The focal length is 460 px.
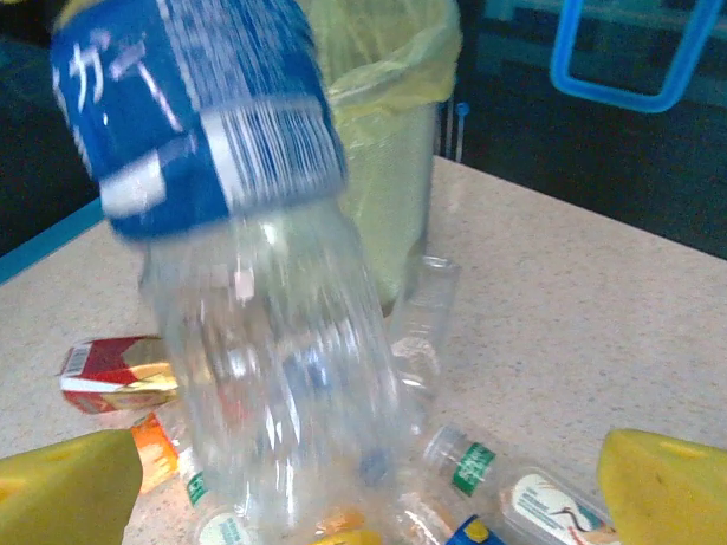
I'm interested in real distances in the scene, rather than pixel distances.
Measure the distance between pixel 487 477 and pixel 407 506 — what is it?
3.07 inches

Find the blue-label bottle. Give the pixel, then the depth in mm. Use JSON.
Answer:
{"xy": [218, 135], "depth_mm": 91}

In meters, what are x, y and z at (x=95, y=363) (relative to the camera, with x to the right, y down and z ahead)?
(-0.256, 0.087, 0.435)

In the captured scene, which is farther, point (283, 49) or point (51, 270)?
point (51, 270)

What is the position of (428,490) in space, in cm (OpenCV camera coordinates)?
(5.4, 18.1, 37.9)

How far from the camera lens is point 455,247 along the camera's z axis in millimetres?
577

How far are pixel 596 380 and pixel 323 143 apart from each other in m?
0.430

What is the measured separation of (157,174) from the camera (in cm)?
9.2

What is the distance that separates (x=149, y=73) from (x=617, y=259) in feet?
1.843

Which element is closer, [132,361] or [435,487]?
[435,487]

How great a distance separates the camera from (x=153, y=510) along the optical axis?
1.318 feet

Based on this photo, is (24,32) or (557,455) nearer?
(24,32)

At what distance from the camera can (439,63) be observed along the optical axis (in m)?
0.326

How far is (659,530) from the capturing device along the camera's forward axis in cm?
7.6

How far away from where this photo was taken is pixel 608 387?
43.5 centimetres

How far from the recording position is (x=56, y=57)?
9.7 centimetres

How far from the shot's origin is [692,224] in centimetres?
52.1

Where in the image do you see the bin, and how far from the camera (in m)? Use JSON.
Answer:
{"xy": [395, 135], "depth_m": 0.344}

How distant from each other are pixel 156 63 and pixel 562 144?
56.8cm
